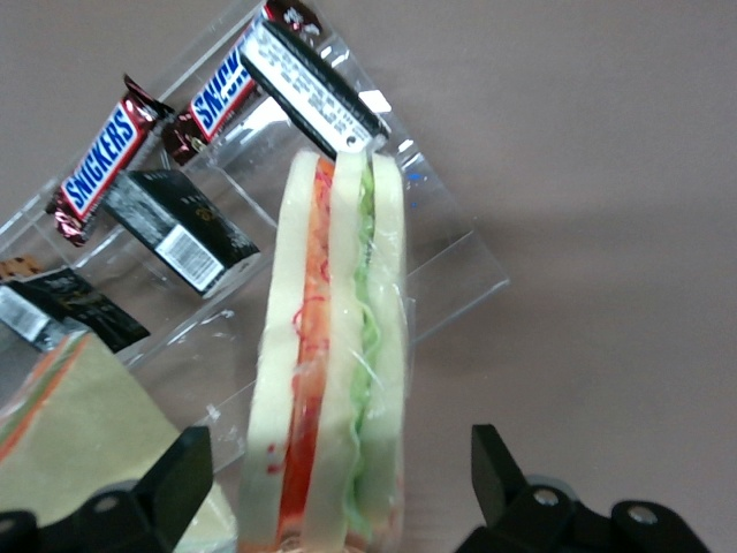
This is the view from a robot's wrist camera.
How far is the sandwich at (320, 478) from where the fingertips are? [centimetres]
approximately 2.3 centimetres
